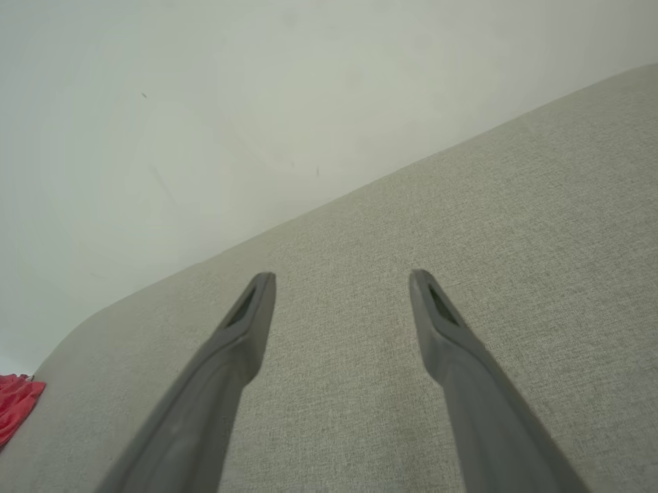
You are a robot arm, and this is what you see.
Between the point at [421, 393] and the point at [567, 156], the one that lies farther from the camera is the point at [567, 156].
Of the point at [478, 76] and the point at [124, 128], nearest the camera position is the point at [478, 76].
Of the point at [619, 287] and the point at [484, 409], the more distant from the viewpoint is the point at [619, 287].
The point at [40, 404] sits 434 millimetres from the camera.
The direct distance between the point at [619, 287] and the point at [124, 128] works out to 720 millimetres.
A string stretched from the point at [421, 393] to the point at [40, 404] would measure 512 millimetres.
